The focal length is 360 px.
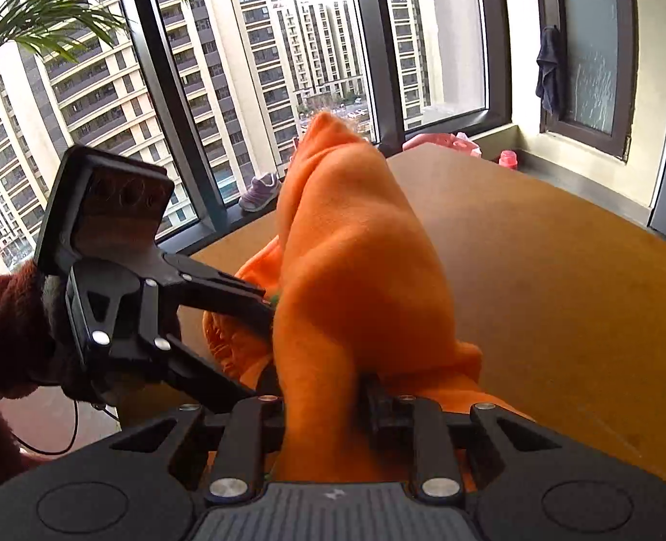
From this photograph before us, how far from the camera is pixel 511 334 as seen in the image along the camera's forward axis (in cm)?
25.5

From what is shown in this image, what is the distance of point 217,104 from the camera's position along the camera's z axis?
0.957 metres

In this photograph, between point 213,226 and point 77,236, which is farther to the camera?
point 213,226

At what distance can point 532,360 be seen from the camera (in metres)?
0.233

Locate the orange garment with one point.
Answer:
(355, 270)

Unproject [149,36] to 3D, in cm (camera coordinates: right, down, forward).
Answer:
(-45.7, -60.1, 68.8)

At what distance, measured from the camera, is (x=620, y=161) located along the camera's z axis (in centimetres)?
111.0

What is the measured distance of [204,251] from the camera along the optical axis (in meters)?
0.418

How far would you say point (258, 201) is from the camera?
1.071 m

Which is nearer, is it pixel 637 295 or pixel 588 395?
pixel 588 395

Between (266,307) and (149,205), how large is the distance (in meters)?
0.113

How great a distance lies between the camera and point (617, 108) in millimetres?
1016

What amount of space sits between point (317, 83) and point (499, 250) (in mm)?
988

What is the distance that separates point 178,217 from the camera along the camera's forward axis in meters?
1.079

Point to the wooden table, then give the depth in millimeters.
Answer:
[572,285], 280 millimeters

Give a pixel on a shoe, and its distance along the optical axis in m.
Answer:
[261, 193], 1.065 m

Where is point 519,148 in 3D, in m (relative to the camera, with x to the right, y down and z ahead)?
(0.919, -0.621, 1.562)

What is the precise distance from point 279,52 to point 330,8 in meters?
0.238

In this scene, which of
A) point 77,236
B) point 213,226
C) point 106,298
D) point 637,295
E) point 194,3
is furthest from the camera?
point 213,226

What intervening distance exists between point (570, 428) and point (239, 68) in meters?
1.115
